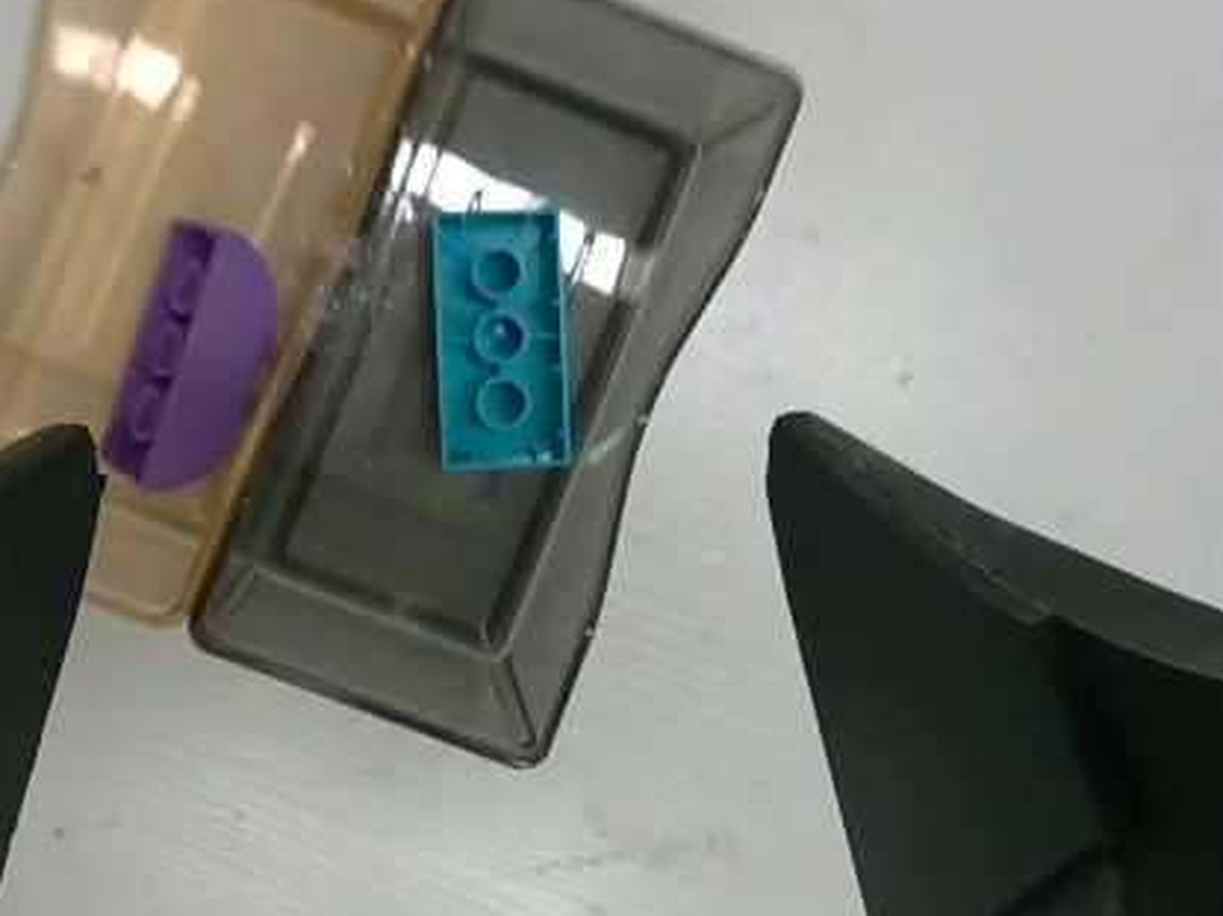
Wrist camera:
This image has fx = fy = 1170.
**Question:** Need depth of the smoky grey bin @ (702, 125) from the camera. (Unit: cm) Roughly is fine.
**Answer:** Around 30 cm

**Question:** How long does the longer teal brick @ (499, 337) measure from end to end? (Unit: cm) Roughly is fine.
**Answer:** Around 6 cm

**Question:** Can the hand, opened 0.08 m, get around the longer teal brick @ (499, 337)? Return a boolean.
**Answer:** True

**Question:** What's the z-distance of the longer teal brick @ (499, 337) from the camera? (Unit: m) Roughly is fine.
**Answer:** Around 0.29 m

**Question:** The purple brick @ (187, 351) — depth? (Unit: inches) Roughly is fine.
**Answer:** Around 10 in

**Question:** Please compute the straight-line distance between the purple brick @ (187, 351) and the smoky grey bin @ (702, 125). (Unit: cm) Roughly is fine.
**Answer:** Around 14 cm

